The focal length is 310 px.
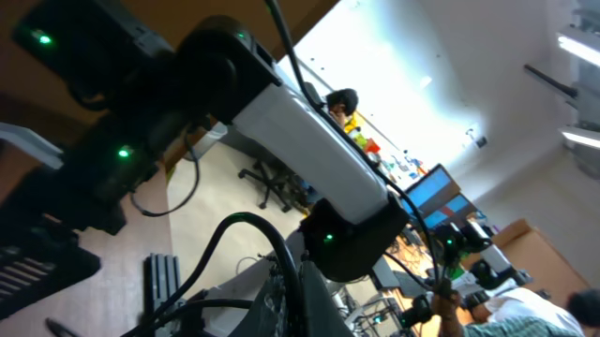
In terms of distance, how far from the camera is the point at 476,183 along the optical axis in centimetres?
442.8

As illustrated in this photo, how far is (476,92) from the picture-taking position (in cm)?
323.1

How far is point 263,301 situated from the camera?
0.07 metres

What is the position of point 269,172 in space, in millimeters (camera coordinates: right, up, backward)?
(-325, -38, -3181)

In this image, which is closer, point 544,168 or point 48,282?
point 48,282

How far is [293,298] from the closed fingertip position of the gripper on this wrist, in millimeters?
23

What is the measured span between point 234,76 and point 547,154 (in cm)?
531.9

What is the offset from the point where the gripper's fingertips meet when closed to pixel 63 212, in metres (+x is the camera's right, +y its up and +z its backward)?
(-0.157, 0.005, -0.105)

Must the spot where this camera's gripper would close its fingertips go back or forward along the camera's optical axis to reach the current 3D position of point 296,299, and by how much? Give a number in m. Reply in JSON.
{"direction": "back", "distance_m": 0.022}

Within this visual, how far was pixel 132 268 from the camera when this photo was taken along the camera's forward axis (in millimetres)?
586

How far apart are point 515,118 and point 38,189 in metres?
4.48

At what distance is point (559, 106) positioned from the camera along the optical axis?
3669mm

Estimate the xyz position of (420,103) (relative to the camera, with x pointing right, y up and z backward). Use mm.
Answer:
(1253, 688, -3174)

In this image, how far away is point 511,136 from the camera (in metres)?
3.88

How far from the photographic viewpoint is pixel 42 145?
0.719ft

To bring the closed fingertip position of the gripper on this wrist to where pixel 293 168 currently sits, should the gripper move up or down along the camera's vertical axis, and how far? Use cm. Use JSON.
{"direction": "up", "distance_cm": 3.4}

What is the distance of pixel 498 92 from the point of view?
3.30 m

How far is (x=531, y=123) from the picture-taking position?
3784 mm

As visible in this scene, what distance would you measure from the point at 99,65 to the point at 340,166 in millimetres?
212

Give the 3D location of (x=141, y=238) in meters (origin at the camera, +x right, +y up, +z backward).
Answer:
(-0.339, -0.147, -0.643)

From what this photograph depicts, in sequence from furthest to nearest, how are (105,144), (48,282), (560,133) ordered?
(560,133), (105,144), (48,282)

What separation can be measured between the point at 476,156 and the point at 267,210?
9.786ft

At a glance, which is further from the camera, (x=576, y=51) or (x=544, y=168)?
(x=544, y=168)

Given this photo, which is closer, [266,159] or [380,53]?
[380,53]

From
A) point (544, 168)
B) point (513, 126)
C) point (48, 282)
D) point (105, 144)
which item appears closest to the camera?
point (48, 282)

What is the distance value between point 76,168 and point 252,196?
2.54 m

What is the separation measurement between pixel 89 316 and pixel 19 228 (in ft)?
1.33
